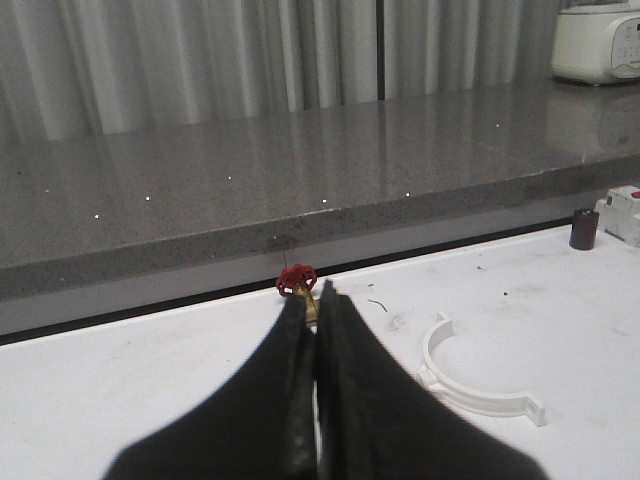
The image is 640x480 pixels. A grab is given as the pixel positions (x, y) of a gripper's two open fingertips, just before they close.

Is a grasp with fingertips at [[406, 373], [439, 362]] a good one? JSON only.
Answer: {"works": true}

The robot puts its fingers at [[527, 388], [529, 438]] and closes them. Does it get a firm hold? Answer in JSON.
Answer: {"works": false, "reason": "off_balance"}

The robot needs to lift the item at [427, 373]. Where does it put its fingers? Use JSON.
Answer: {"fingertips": [[409, 395], [454, 374]]}

